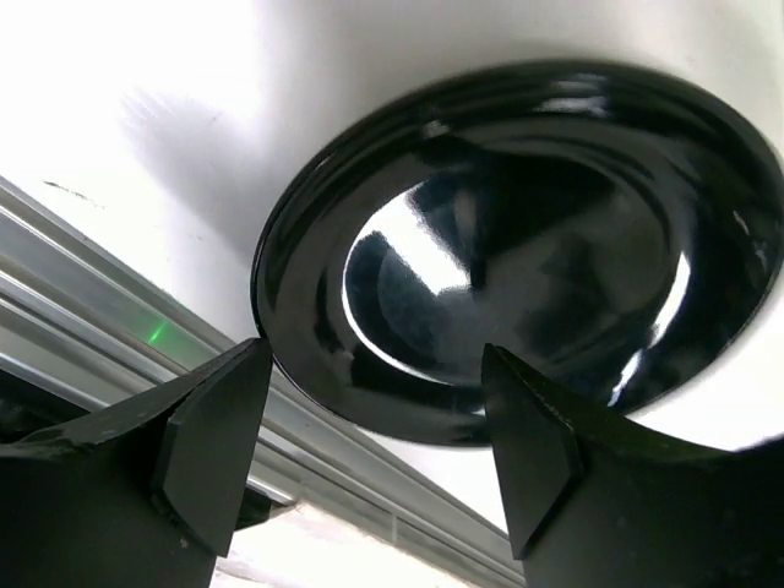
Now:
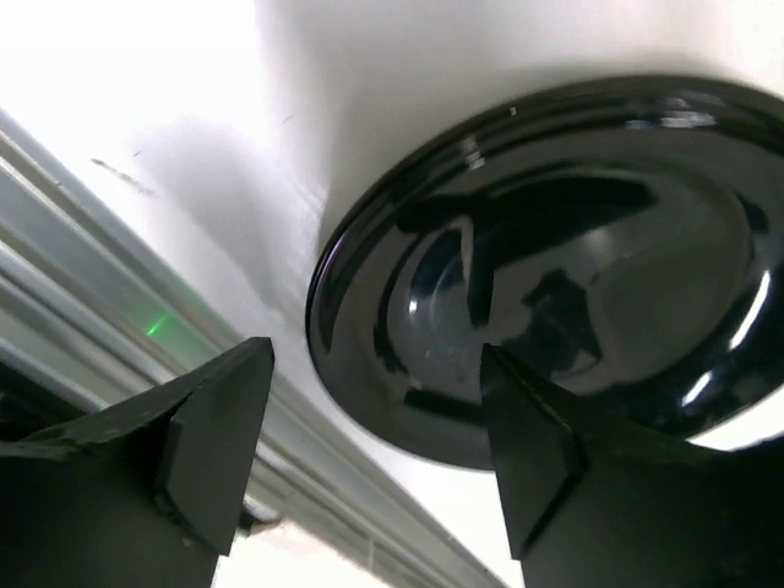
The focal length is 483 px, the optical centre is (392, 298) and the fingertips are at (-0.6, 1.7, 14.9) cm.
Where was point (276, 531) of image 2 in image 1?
[294, 512]
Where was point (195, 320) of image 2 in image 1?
[191, 326]
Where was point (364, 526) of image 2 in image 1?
[385, 502]
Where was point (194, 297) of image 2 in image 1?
[183, 304]
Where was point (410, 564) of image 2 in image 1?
[437, 535]
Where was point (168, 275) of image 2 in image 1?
[152, 285]
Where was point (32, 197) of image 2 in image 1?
[13, 223]
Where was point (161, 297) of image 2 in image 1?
[154, 307]
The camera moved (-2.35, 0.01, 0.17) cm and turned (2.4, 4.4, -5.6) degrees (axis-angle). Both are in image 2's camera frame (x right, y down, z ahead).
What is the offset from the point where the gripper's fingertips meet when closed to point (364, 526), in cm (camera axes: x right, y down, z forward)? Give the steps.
In image 1: (385, 502)
Lens distortion: small
Without the rotation = (385, 502) rotated by (-2.4, -4.4, 5.6) degrees = (326, 524)
Disparity in x = 326 - 364 = -38 px
Pixels from centre = 326 - 392 = -66 px
Depth = (focal length * move right - pixels from centre * move ahead) / disparity = (483 * (-2.35) - (-66) * 0.17) / (-38) = (-1135.05 - (-11.22)) / (-38) = -1123.83 / (-38) = 29.6 cm
Right of the camera = (x - centre x) * depth / focal length = (364 - 392) * 29.6 / 483 = -1.7 cm
Down from the camera = (y - centre y) * depth / focal length = (526 - 298) * 29.6 / 483 = 14.0 cm
Offset = (right, down, depth) - fingertips = (-1.7, 14.0, 29.6) - (-0.6, 1.7, 14.9) = (-1.1, 12.3, 14.7) cm
Is that point where the fingertips would close? no
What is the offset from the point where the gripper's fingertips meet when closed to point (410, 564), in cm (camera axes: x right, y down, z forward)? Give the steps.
In image 1: (437, 535)
Lens distortion: small
Without the rotation = (437, 535) rotated by (-2.4, -4.4, 5.6) degrees = (376, 562)
Disparity in x = 376 - 410 = -34 px
Pixels from centre = 376 - 392 = -16 px
Depth = (focal length * move right - pixels from centre * move ahead) / disparity = (483 * (-2.35) - (-16) * 0.17) / (-34) = (-1135.05 - (-2.72)) / (-34) = -1132.33 / (-34) = 33.3 cm
Right of the camera: about 1.3 cm
Down from the camera: about 18.5 cm
Offset = (right, down, depth) - fingertips = (1.3, 18.5, 33.3) - (-0.6, 1.7, 14.9) = (1.9, 16.8, 18.4) cm
Is that point where the fingertips would close? no
